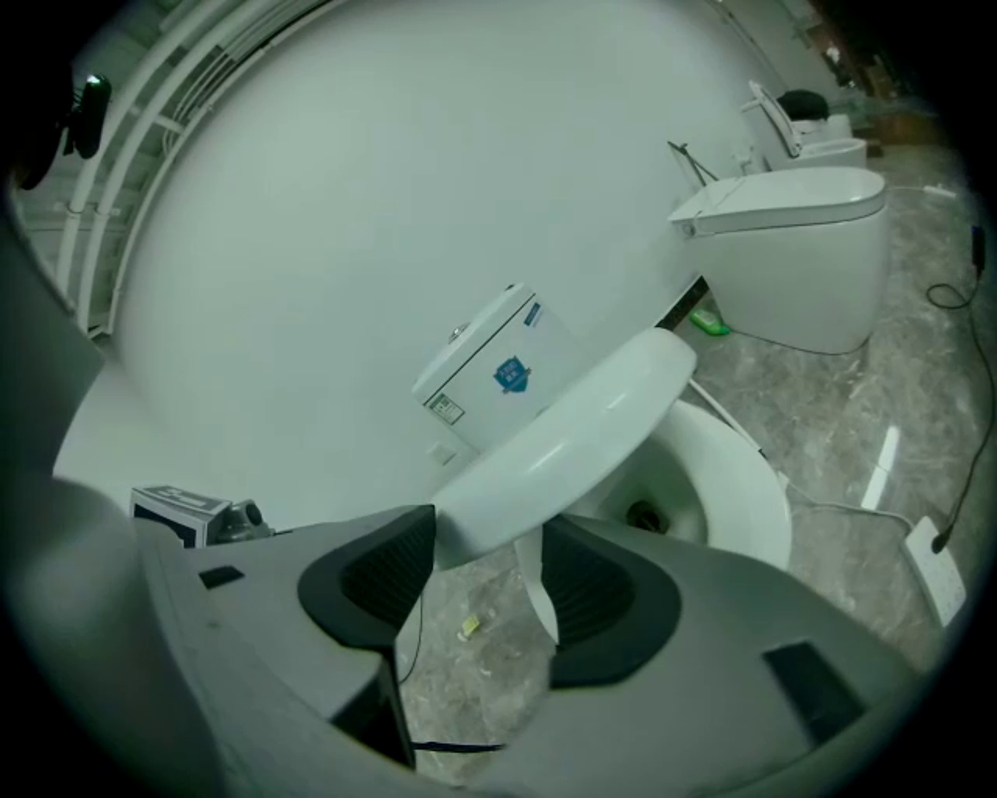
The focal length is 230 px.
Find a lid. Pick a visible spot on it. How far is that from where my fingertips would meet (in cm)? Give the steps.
Where the fingertips would meet: pixel (479, 507), depth ≈ 10.7 cm
Lid: pixel (479, 331), depth ≈ 44.4 cm
Forward = object depth - fingertip depth = 44.4 - 10.7 = 33.7 cm
Right of the fingertips ≈ -2.1 cm
Down from the fingertips ≈ -18.0 cm
Total distance = sqrt(forward^2 + right^2 + down^2) = sqrt(33.7^2 + (-2.1)^2 + (-18.0)^2) = 38.3 cm
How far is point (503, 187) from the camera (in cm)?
66.7
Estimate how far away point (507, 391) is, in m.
0.483
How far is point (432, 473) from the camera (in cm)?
101.0
